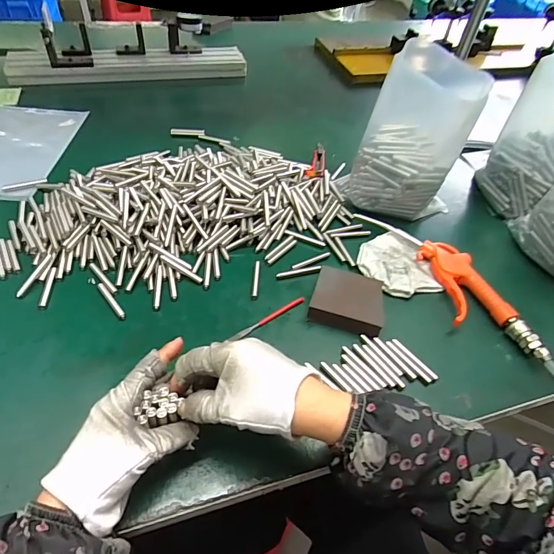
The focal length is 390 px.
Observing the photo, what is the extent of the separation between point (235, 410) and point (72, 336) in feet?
0.749

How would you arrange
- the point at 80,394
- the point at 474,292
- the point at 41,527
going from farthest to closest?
the point at 474,292, the point at 80,394, the point at 41,527

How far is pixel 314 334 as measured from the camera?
43.5 cm

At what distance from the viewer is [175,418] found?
31.4cm

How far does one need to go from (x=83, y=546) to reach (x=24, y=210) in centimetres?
45.3

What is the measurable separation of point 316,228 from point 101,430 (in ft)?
1.220

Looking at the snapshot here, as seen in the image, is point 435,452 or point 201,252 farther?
point 201,252

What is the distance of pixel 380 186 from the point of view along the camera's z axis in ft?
1.819

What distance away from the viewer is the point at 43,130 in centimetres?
68.2

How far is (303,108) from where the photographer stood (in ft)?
2.871

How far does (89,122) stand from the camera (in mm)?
936

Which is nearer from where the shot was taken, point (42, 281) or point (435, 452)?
point (435, 452)

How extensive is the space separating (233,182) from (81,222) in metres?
0.204

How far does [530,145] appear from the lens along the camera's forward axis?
0.577 m

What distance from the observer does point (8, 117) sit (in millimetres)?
698

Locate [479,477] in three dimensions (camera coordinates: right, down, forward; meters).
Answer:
(0.125, 0.124, 0.243)

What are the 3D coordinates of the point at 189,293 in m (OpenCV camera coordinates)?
(-0.103, 0.019, 0.462)

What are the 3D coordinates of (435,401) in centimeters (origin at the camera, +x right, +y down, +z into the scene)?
(15.9, 12.6, 39.5)

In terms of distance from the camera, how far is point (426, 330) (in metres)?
0.451

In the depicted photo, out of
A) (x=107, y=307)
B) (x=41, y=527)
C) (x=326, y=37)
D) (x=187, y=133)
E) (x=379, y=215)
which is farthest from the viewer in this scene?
(x=326, y=37)

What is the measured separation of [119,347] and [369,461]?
0.277m

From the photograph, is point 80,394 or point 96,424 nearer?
point 96,424

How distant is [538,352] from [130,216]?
0.504 meters
